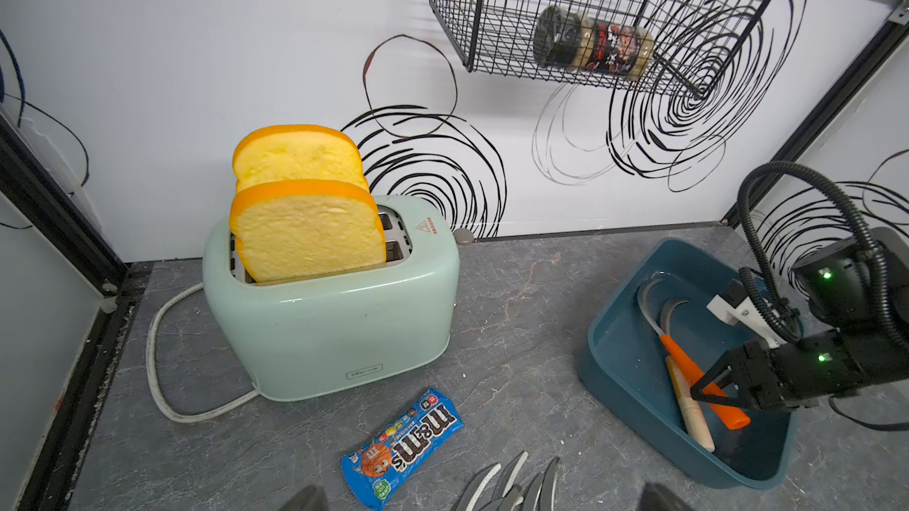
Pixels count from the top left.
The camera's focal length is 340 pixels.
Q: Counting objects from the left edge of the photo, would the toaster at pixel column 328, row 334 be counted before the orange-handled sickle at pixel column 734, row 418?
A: yes
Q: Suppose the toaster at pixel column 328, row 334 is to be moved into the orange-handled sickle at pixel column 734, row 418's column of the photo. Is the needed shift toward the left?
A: no
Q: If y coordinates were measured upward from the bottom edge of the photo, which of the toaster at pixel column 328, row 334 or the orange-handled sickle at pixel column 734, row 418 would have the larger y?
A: the toaster
